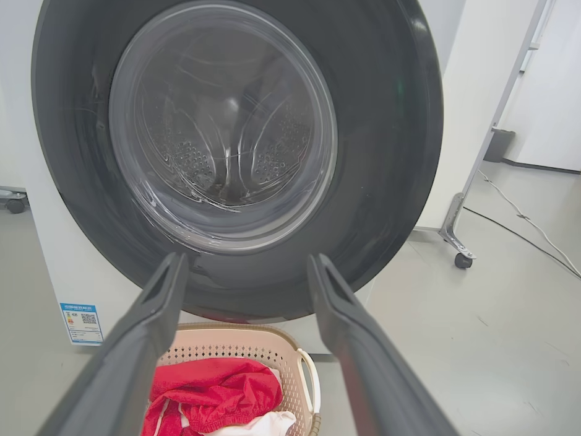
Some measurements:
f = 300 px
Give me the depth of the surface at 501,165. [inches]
It's 119.4 in away.
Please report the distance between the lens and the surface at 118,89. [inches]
Maybe 14.8 in.
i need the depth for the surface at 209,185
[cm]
47.3 cm.
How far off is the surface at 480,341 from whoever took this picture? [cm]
That's 80.2 cm.
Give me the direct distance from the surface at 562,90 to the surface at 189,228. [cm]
roughly 342.1 cm
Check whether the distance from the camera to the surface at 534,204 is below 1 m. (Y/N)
N
